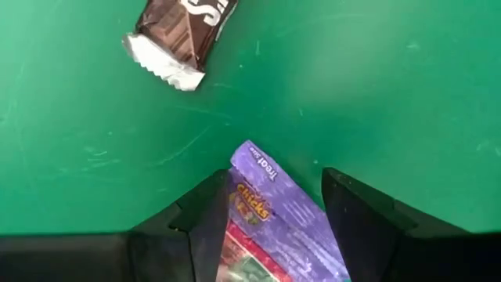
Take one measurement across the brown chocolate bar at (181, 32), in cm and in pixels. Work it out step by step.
Actual span ≈ 2.7 cm
Edges: (141, 14), (211, 46)
Apparent span = √((211 − 141)² + (46 − 14)²) = 77 px
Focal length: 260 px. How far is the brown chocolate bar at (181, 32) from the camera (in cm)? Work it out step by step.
Depth = focal length × actual span ÷ apparent span = 260 × 2.7 ÷ 77 = 9.1 cm
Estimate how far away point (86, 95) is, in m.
0.11
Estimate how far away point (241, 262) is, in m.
0.11
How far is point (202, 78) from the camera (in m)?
0.10
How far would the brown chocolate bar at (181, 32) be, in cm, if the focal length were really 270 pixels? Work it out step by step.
Depth = focal length × actual span ÷ apparent span = 270 × 2.7 ÷ 77 = 9.5 cm
